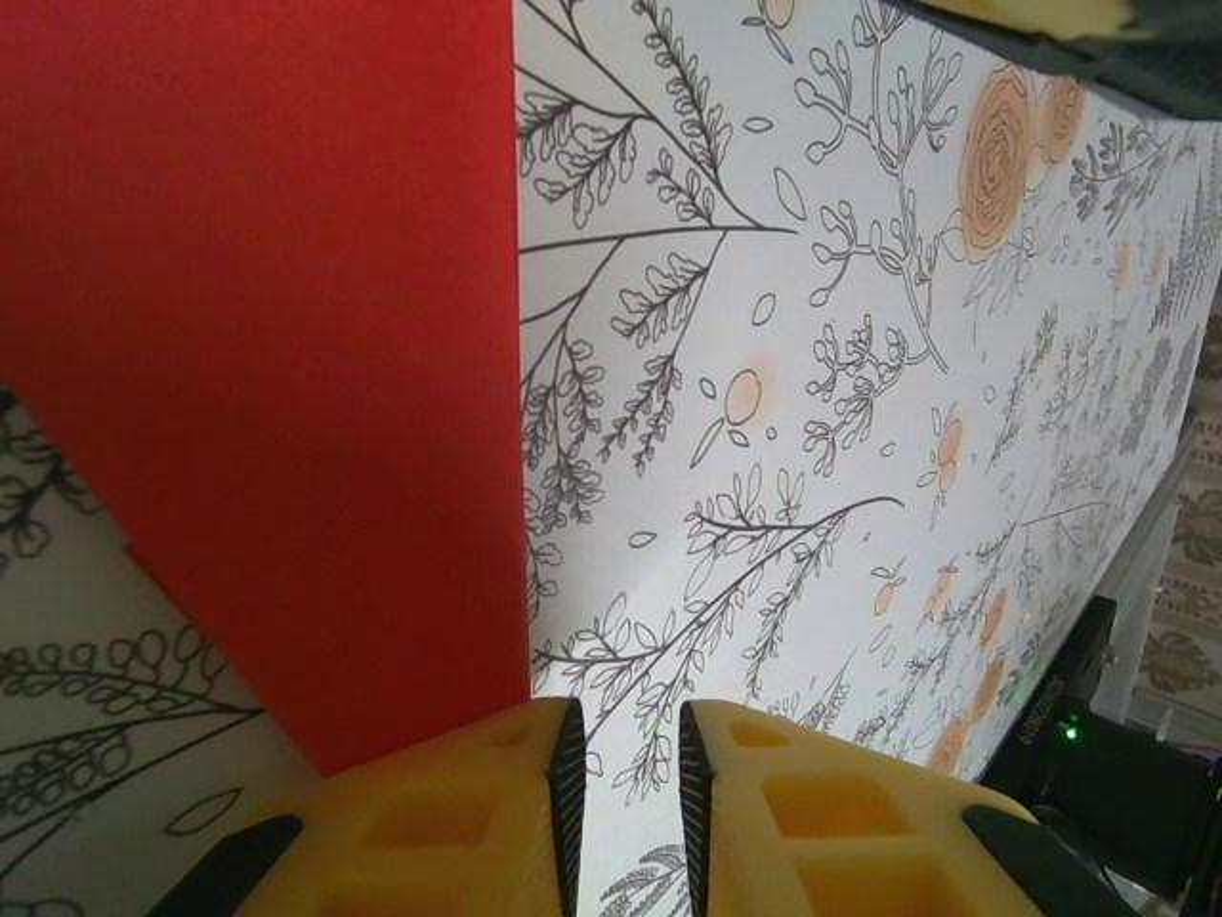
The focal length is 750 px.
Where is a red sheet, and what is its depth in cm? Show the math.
Location: (260, 253)
Edges: (18, 389), (516, 376)
Size in pixels = sqrt((516 - 18)^2 + (389 - 376)^2) = 498 px
True size: about 4.1 cm
Distance from the camera = focal length * true size / size in pixels = 750 * 4.1 / 498 = 6.2 cm
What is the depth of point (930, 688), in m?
0.23
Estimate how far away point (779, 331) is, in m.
0.12
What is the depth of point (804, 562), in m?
0.15
